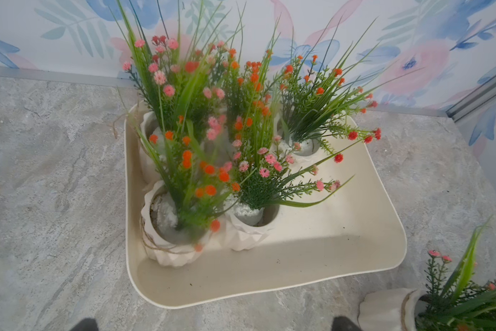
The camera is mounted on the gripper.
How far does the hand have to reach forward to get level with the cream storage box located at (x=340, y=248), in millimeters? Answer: 241
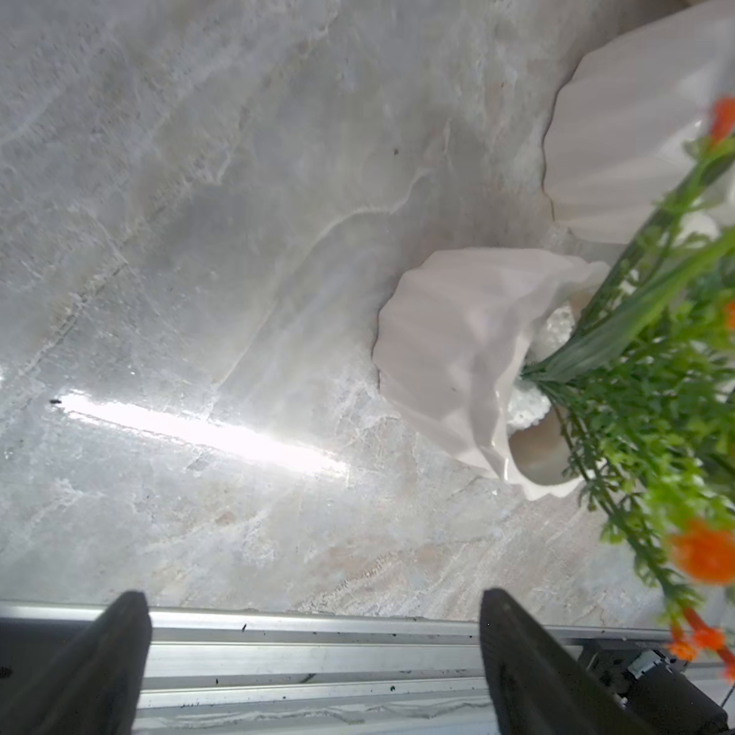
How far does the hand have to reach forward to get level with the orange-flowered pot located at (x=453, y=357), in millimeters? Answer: 75
